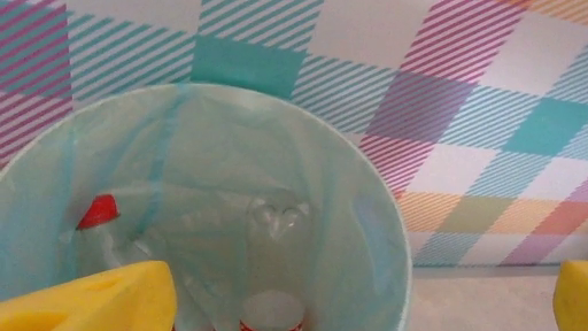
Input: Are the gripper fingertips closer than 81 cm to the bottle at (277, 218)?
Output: yes
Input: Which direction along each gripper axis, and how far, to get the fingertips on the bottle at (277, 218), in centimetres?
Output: 7.7 cm left, 19.4 cm down, 26.1 cm forward
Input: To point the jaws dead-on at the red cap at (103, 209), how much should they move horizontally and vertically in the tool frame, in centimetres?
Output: 20.2 cm left, 14.9 cm down
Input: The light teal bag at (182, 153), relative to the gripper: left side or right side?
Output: left
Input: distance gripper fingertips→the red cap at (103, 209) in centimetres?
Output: 33.0 cm
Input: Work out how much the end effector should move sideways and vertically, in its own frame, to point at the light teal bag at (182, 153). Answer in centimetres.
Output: 15.0 cm left, 12.3 cm down
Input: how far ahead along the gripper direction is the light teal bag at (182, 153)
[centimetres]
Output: 25.8 cm
